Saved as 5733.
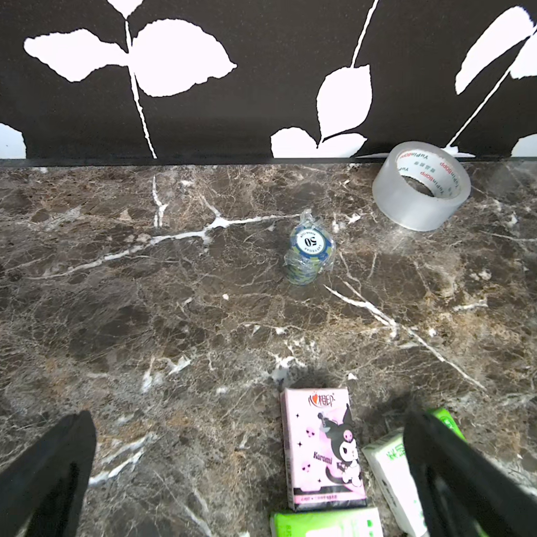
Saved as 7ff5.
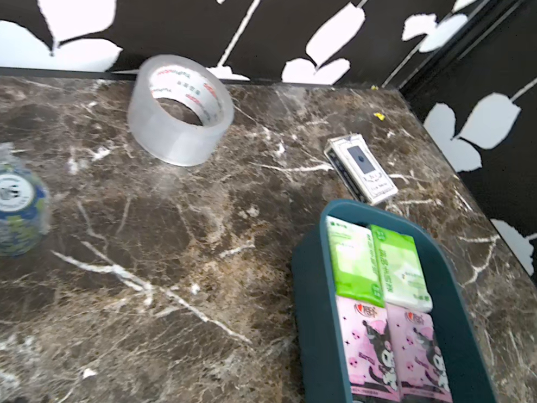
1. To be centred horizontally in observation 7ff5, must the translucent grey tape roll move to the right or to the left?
Right
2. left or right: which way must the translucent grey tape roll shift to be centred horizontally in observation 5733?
Left
